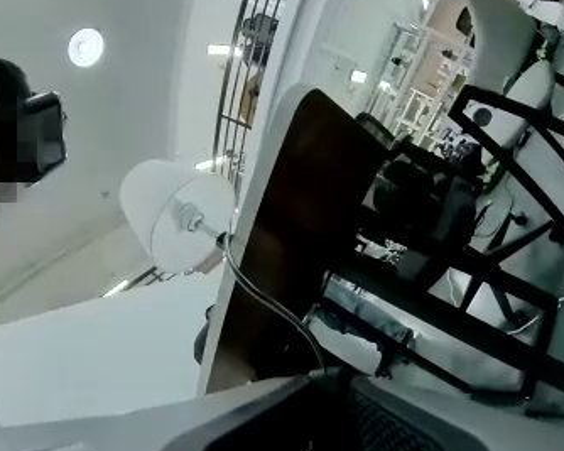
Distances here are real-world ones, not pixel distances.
* **point (539, 171) to point (147, 107) straight line:** 5.09 m
* **point (147, 107) z-depth:** 4.09 m
* **point (441, 325) distance from lens:** 0.29 m
